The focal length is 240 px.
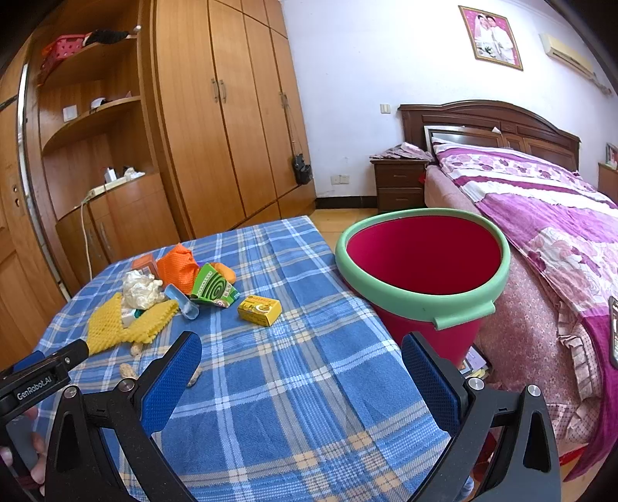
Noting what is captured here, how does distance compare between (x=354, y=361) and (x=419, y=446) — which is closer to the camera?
(x=419, y=446)

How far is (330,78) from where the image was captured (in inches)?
66.94

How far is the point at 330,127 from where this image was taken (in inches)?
77.22

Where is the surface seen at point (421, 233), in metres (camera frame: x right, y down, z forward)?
(0.211, -0.056, 0.391)

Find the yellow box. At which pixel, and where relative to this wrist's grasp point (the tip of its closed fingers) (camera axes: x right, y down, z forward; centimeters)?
(259, 310), offset (-4.7, 1.1, 11.3)

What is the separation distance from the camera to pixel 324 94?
180.0 cm

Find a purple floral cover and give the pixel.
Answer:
[541, 232]

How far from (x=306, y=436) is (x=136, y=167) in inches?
47.81

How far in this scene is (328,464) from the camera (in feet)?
0.369

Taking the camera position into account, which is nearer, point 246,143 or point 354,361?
point 354,361

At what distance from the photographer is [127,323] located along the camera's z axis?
0.257 m

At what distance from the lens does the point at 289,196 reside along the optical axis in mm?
1835

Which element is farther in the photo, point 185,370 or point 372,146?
point 372,146

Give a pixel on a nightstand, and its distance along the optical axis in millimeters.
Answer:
(398, 182), 1696 millimeters

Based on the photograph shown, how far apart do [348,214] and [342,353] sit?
208.4 centimetres

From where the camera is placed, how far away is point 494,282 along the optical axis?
0.194 m

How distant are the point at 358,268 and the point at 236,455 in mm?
219

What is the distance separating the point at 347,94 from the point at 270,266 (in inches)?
83.56

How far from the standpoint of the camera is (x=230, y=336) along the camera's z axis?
23.5 cm

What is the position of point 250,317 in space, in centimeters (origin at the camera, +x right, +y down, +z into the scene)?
(-5.6, 5.6, 24.8)
